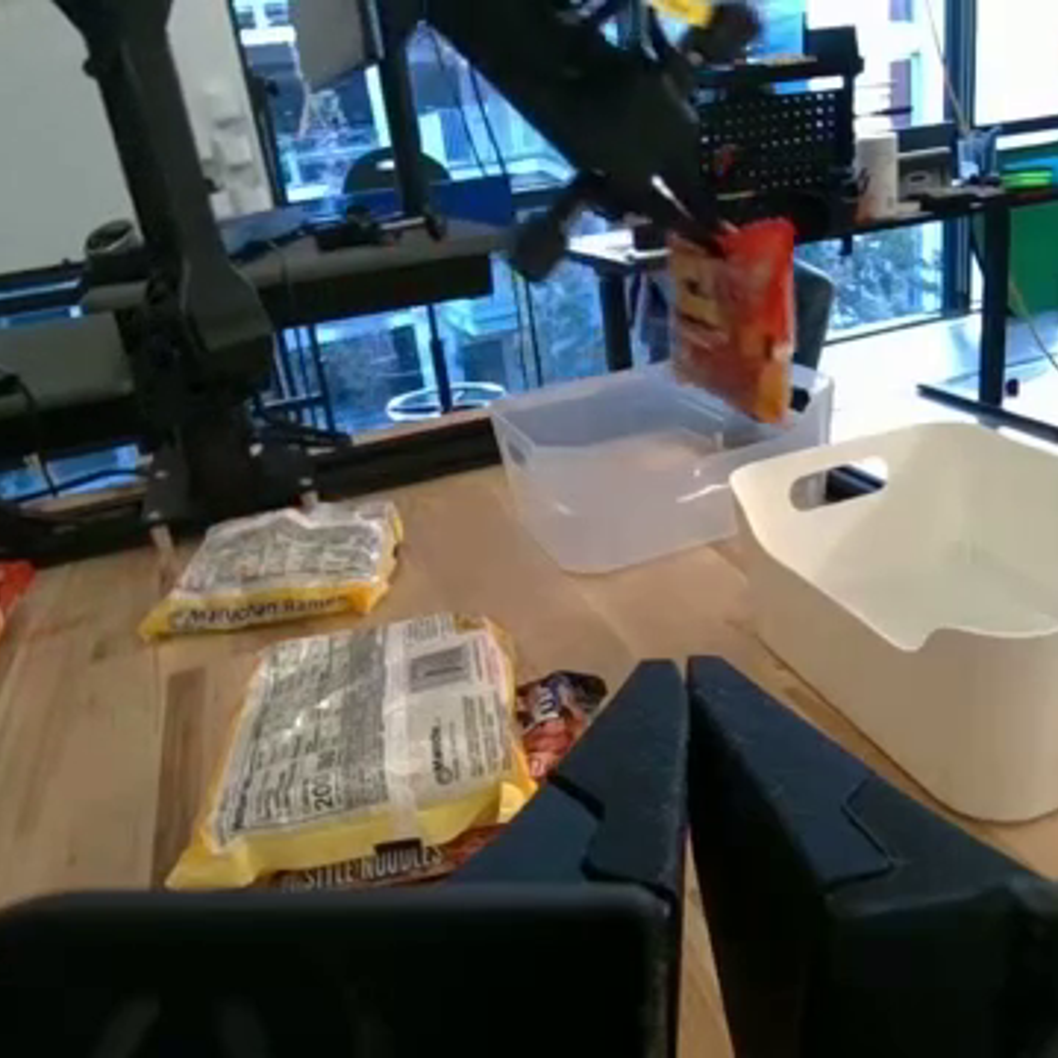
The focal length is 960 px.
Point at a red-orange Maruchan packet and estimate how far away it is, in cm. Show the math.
Pixel: (730, 289)
Opposite edges: (733, 230), (733, 407)
Size in pixels = 407 - 230 = 177 px
Actual size: about 10.3 cm
Distance = focal length * actual size / size in pixels = 960 * 10.3 / 177 = 55.9 cm
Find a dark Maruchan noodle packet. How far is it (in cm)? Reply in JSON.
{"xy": [559, 703], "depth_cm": 37.5}
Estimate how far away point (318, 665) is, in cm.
37.5
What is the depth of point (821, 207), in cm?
248.1
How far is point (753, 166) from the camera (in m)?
2.44
